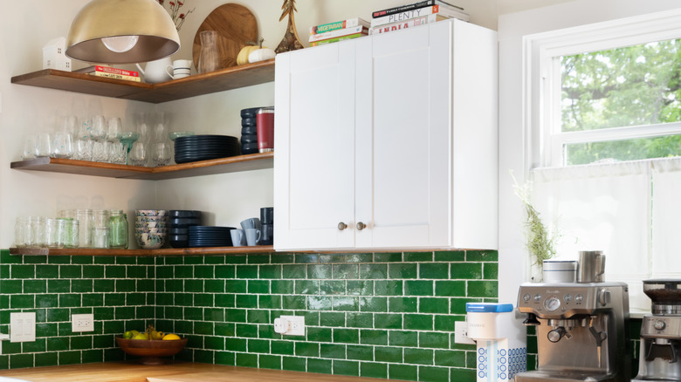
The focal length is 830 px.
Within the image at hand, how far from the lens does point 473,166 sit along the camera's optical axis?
325 centimetres

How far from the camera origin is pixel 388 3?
12.5 ft

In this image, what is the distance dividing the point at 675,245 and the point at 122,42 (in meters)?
2.07

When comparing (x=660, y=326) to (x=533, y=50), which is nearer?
(x=660, y=326)

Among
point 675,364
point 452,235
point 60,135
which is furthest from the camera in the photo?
point 60,135

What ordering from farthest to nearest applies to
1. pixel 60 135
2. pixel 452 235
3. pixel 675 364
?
pixel 60 135
pixel 452 235
pixel 675 364

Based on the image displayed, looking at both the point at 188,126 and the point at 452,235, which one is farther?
the point at 188,126

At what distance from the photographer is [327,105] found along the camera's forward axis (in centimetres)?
349

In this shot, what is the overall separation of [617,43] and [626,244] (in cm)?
79

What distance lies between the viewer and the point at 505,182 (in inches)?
133

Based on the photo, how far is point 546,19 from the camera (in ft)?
10.8

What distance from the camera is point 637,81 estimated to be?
323cm

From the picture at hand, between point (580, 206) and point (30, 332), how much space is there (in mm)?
2737

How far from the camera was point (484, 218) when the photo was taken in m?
3.30

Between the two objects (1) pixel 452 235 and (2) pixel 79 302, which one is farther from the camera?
(2) pixel 79 302

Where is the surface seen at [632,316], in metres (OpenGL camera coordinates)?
(1.06, -0.46, -3.02)

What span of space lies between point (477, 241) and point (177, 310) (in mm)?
2048

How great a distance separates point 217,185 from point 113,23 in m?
2.01

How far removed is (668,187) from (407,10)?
1229 mm

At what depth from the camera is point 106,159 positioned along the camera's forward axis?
14.0 ft

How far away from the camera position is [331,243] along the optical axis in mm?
3422

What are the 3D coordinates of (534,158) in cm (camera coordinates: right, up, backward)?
(80, 13, -340)

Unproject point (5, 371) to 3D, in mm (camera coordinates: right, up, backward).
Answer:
(-1600, -866, -3965)
